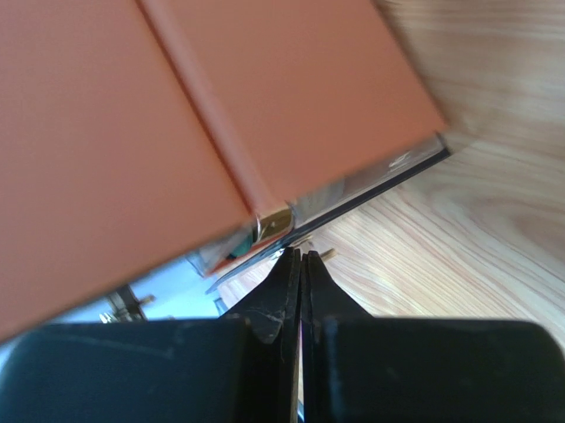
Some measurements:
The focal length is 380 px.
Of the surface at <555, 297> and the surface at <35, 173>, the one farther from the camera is the surface at <555, 297>.
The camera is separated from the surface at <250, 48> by 10.1 centimeters.
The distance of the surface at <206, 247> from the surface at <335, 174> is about 3.8 centimeters.
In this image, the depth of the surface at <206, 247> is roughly 9.1 centimeters.
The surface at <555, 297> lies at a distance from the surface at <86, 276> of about 13.2 centimeters.
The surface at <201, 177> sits 9.2 centimeters from the camera.
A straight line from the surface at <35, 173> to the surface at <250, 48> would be 5.9 centimeters long.
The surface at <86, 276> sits 8.2 centimeters from the camera.
